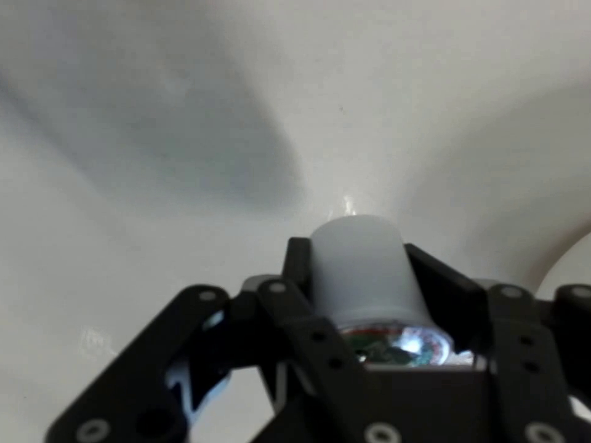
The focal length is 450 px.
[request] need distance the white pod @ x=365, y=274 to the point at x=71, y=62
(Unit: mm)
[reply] 114
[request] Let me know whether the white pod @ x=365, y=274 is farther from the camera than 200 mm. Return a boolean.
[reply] False
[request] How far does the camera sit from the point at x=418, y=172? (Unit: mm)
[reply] 186
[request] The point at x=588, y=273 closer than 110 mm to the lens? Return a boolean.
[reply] False
